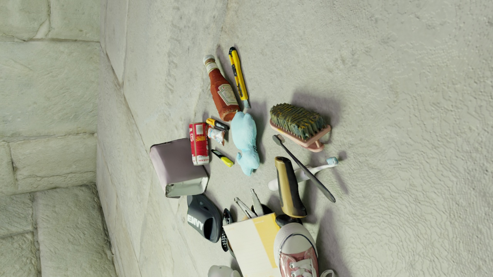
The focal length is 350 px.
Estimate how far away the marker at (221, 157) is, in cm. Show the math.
Opposite edges: (211, 149), (232, 165)
Real size across the line of sight ≈ 7.9 cm
Apparent size = √((232 − 211)² + (165 − 149)²) = 26 px
Distance = focal length × real size ÷ apparent size = 350 × 7.9 ÷ 26 = 106.3 cm
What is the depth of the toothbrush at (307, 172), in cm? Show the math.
Opposite edges: (273, 135), (335, 202)
Real size across the line of sight ≈ 17.5 cm
Apparent size = √((335 − 273)² + (202 − 135)²) = 91 px
Distance = focal length × real size ÷ apparent size = 350 × 17.5 ÷ 91 = 67.3 cm
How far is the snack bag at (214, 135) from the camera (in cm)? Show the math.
Opposite edges: (208, 124), (224, 145)
Real size across the line of sight ≈ 7.6 cm
Apparent size = √((224 − 208)² + (145 − 124)²) = 26 px
Distance = focal length × real size ÷ apparent size = 350 × 7.6 ÷ 26 = 102.3 cm
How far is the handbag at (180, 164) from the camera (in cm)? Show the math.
Opposite edges: (169, 141), (190, 194)
Real size across the line of sight ≈ 19.2 cm
Apparent size = √((190 − 169)² + (194 − 141)²) = 57 px
Distance = focal length × real size ÷ apparent size = 350 × 19.2 ÷ 57 = 117.9 cm
